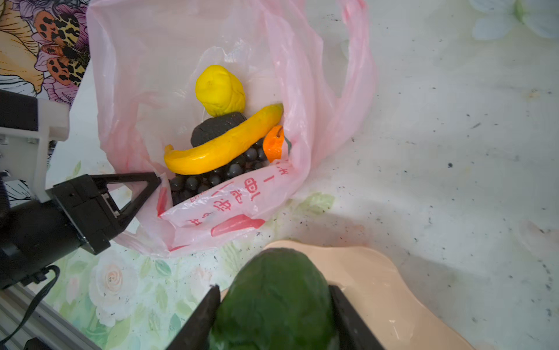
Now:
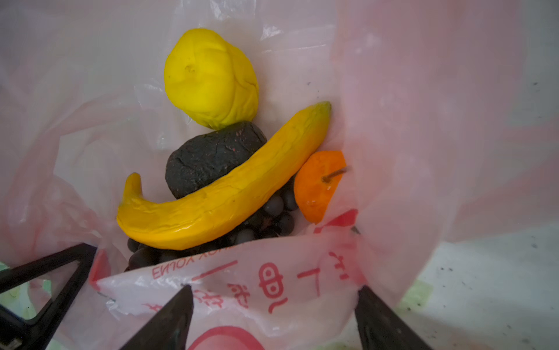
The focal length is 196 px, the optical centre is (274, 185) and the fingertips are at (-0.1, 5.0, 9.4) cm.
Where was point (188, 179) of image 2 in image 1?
[205, 137]
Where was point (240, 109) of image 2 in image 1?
[234, 105]
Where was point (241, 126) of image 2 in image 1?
[234, 113]
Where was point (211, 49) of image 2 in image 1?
[221, 74]
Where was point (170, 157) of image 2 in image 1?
[193, 128]
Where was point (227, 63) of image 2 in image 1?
[229, 81]
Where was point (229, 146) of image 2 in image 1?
[228, 121]
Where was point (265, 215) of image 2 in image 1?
[247, 160]
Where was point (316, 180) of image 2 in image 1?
[273, 137]
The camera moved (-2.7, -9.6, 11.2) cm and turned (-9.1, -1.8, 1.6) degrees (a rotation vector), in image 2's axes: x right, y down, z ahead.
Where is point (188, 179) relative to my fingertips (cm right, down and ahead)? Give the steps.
Match in image 1: (205, 137)
Lens distortion: small, but non-square pixels can throw off triangulation
Estimated depth ≈ 15.0 cm
Right of the camera = (x - centre x) × depth / focal length = (188 - 274) × 15.0 / 196 = -6.6 cm
Down from the camera = (y - centre y) × depth / focal length = (179 - 185) × 15.0 / 196 = -0.5 cm
From the fingertips = (right, down, depth) - fingertips = (-6.6, -0.5, 15.0) - (-0.1, 5.0, 9.4) = (-6.5, -5.5, 5.6) cm
Between the fingers? no
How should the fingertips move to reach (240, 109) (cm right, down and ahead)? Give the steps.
Match in image 1: (234, 105)
Lens distortion: small, but non-square pixels can throw off triangulation
Estimated depth ≈ 15.1 cm
Right of the camera ≈ -2.6 cm
Down from the camera ≈ -5.4 cm
From the fingertips = (right, down, depth) - fingertips = (-2.6, -5.4, 15.1) - (-0.1, 5.0, 9.4) = (-2.5, -10.4, 5.7) cm
Between the fingers? no
